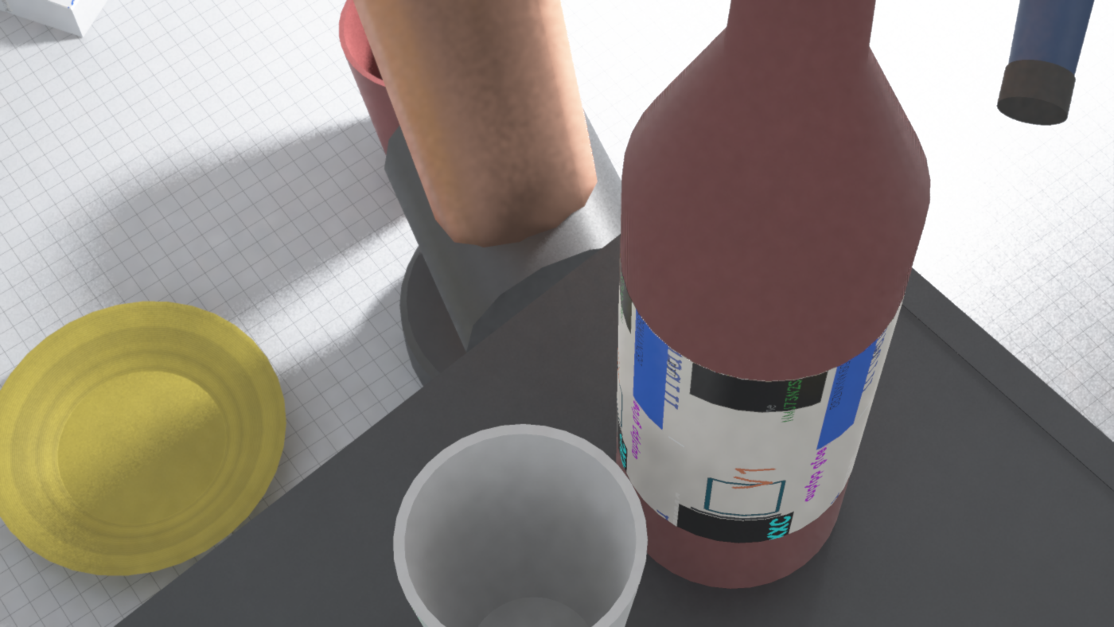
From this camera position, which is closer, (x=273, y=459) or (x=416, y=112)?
(x=416, y=112)

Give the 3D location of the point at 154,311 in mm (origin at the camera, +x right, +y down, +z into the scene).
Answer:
(-219, -1, 975)

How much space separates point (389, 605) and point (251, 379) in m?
0.392

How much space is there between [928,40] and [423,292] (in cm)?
35.1

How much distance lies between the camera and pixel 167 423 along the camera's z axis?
37.74 inches

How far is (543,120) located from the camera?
75.7cm

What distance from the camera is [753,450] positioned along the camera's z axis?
1.615ft

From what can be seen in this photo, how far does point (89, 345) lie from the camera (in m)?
0.971

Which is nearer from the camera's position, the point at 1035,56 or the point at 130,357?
the point at 1035,56

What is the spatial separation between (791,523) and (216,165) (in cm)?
58.6

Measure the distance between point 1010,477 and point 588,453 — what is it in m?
0.181

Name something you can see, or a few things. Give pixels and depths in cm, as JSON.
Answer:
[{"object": "plate", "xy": [138, 438], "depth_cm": 95.5}]

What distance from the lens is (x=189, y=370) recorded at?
972 mm

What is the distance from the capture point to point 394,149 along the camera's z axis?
88.6cm

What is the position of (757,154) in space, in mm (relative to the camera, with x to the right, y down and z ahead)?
(45, -35, 399)

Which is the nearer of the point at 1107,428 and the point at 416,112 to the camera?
the point at 416,112

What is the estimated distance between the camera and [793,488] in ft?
1.707

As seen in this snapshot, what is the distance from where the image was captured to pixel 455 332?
947 mm
